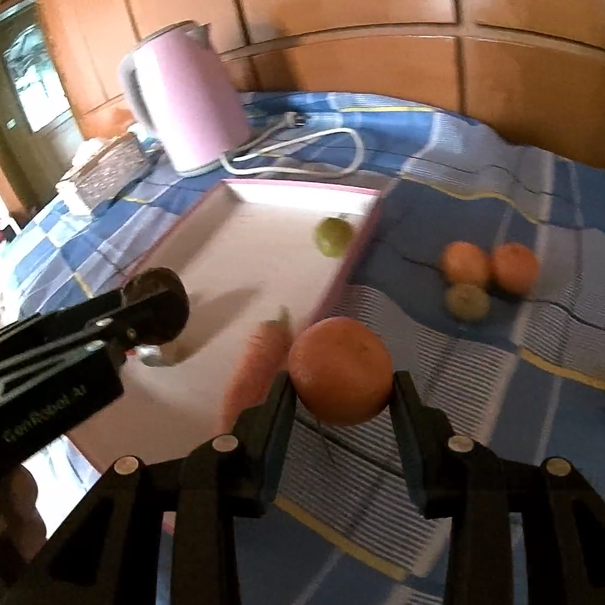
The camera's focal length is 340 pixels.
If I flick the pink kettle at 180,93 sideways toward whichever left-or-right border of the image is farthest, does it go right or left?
right
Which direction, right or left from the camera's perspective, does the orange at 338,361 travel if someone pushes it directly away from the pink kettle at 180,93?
right
